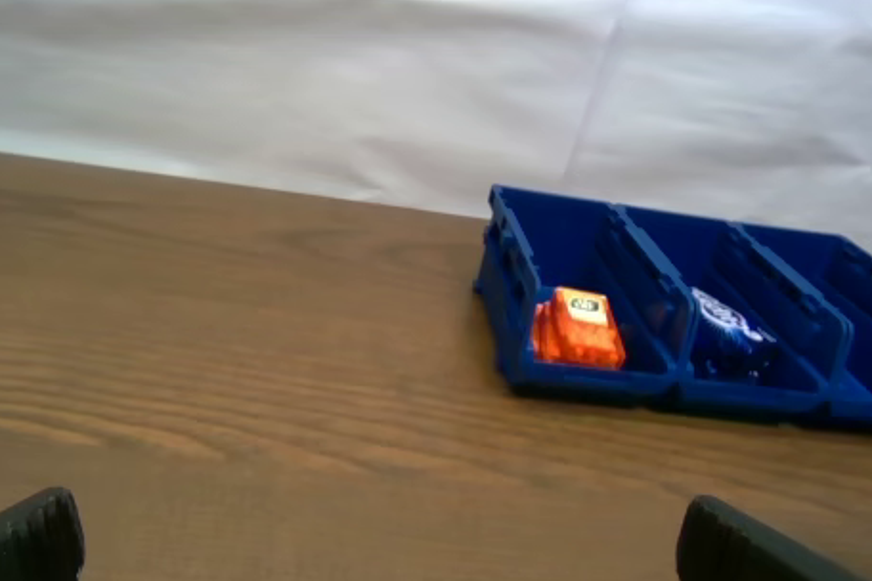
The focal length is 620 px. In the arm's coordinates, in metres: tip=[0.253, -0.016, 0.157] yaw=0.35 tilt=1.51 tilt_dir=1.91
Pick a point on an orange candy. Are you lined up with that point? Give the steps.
Orange candy: at (574, 333)
Where the gripper would land if it went straight down: below the image
Gap right in the image: about 0.133 m
Gap up in the image: about 0.265 m
Image right, in the arm's axes = (cos(yaw), sin(yaw)) = (cos(0.35), sin(0.35)) = (0.939, 0.343)
Image up, in the arm's axes = (-sin(yaw), cos(yaw)) = (-0.343, 0.939)
Move = gap right * image right + gap up * image up = 0.133 * (0.939, 0.343) + 0.265 * (-0.343, 0.939) = (0.034, 0.294) m
New position = tip + move = (0.253, -0.016) + (0.034, 0.294) = (0.287, 0.278) m
Distance to move = sqrt(0.034^2 + 0.294^2) = 0.296 m
Lined up (within 0.02 m)? 0.296 >= 0.02, so no
